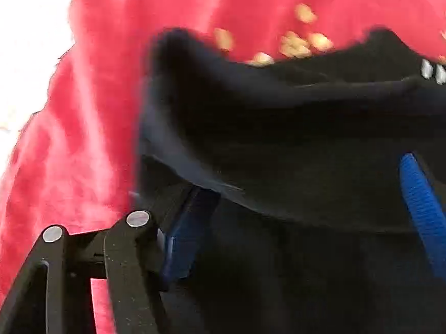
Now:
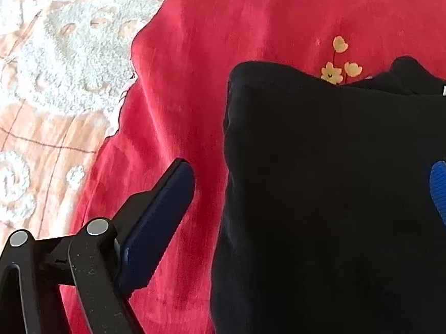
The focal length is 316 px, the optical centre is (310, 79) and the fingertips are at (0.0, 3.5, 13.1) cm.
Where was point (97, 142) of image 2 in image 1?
[22, 119]
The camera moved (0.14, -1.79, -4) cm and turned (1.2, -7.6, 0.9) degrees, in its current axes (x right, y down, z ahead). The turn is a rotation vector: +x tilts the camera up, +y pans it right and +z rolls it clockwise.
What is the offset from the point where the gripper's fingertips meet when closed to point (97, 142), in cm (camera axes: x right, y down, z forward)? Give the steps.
Match in image 1: (22, 119)
Lens distortion: too large to triangulate
Estimated depth ≈ 20.3 cm
Right of the camera ≈ -16.7 cm
Down from the camera ≈ 5.0 cm
From the fingertips = (right, down, depth) - fingertips = (-16.7, 5.0, 20.3) - (0.0, 3.5, 13.1) = (-16.7, 1.5, 7.2) cm
Is that point where the fingertips would close? no
